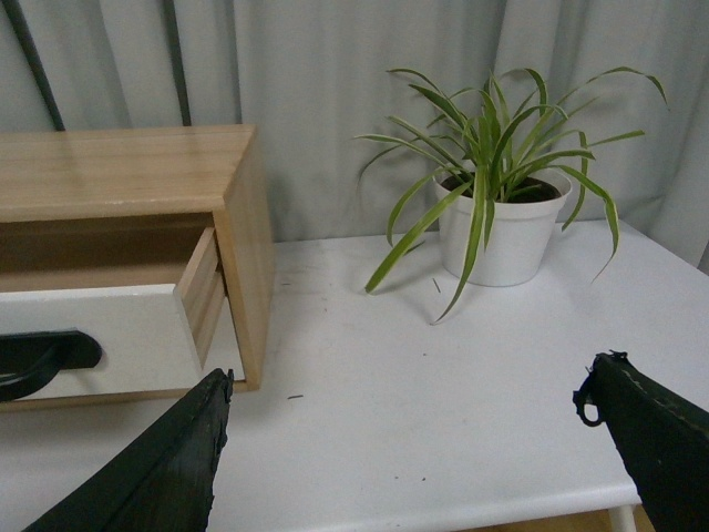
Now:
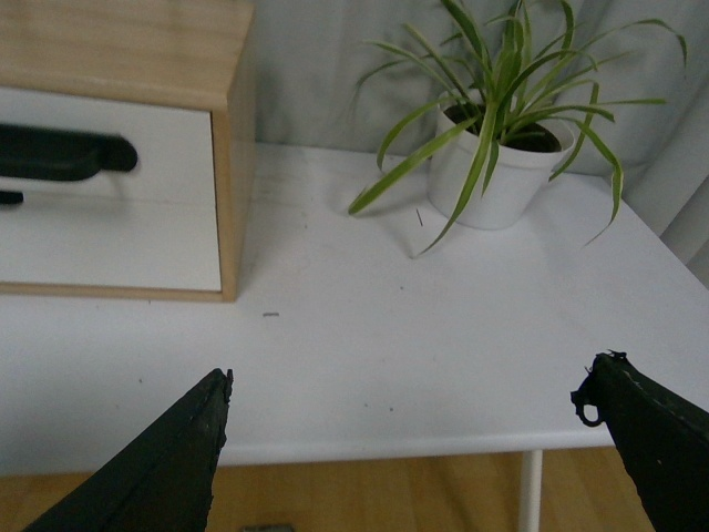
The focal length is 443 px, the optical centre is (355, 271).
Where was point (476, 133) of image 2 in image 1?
[472, 195]
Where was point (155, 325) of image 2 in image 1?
hidden
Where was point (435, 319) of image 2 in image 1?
[463, 381]
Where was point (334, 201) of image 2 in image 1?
[352, 283]
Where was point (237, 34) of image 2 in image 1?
[236, 149]
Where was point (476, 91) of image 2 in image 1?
[469, 161]
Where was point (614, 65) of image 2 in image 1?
[596, 114]
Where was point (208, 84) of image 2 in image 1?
[206, 190]
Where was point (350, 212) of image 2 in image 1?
[367, 290]
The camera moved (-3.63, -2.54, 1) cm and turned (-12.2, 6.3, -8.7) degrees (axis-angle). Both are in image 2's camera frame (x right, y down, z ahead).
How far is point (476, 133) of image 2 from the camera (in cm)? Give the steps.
Match in image 1: (472, 195)
Lens distortion: small
With the camera's turn undone = (472, 195) rotated by (12.2, -6.3, 8.7) degrees = (444, 112)
Disparity in x = 444 − 476 = -32 px
Pixels from centre = 444 − 355 = 89 px
Depth = (focal length × move right − pixels from centre × move ahead) ÷ disparity = (443 × (-3.63) − 89 × 1) ÷ (-32) = (-1608.09 − 89) ÷ (-32) = -1697.09 ÷ (-32) = 53.0 cm
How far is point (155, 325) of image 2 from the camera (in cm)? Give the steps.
Match in image 1: hidden, so can't triangulate
Depth ≈ 40.3 cm
